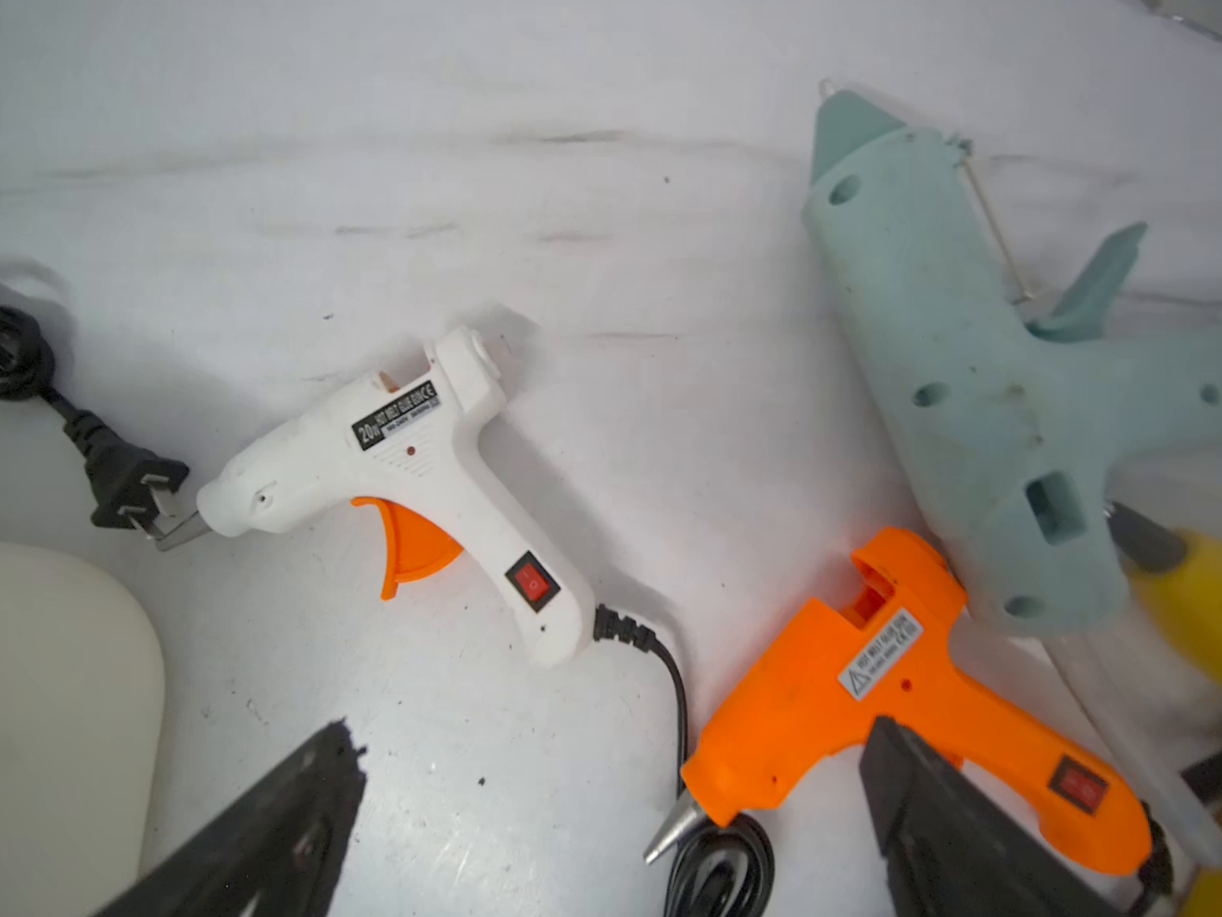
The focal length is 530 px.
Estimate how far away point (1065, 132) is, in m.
0.19
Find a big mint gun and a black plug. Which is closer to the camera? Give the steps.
Big mint gun: pixel (984, 388), depth ≈ 14.5 cm
Black plug: pixel (126, 489), depth ≈ 17.8 cm
Compare the depths: 14.5 < 17.8
Answer: big mint gun
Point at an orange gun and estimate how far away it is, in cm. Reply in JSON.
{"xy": [820, 701], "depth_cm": 15.6}
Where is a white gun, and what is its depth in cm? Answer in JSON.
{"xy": [414, 472], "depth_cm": 16.6}
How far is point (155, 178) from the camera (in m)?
0.20
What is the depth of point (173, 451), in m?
0.19
